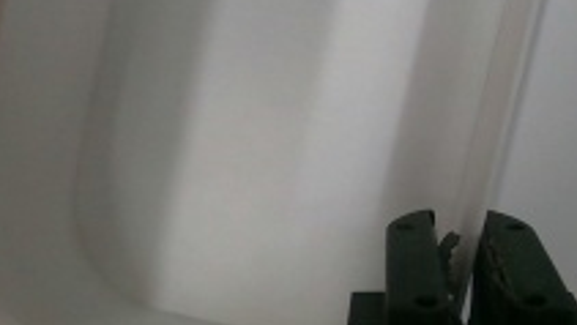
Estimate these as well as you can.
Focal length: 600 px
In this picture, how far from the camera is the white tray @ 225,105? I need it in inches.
Its depth is about 4.2 inches.

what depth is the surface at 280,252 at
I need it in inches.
The surface at 280,252 sits about 4.2 inches away.

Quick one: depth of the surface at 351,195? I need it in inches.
Its depth is about 4.1 inches.

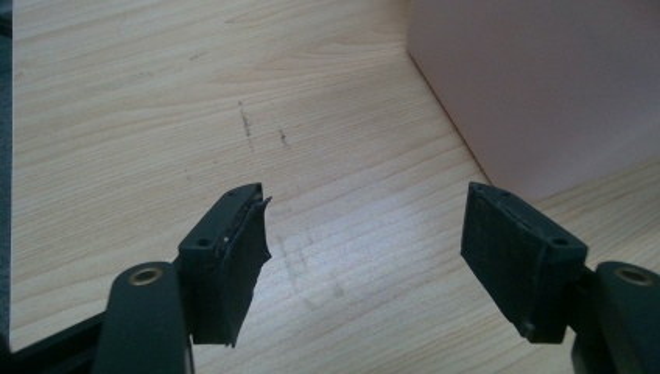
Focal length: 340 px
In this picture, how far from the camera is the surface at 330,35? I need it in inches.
Its depth is about 9.9 inches.

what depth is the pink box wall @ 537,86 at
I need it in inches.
The pink box wall @ 537,86 sits about 5.9 inches away.

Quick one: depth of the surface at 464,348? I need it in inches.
Its depth is about 6.5 inches.

